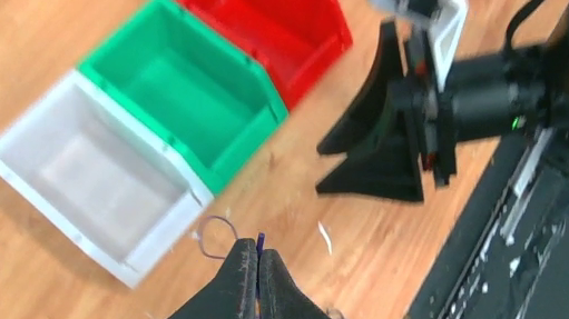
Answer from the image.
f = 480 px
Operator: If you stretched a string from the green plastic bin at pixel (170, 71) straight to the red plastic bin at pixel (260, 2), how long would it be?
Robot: 5.5 inches
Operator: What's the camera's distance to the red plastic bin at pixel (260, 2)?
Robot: 22.9 inches
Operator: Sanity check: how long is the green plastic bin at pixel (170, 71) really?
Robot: 7.2 inches
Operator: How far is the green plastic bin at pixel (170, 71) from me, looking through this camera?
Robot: 21.9 inches
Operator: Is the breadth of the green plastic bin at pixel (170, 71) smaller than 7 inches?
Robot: yep
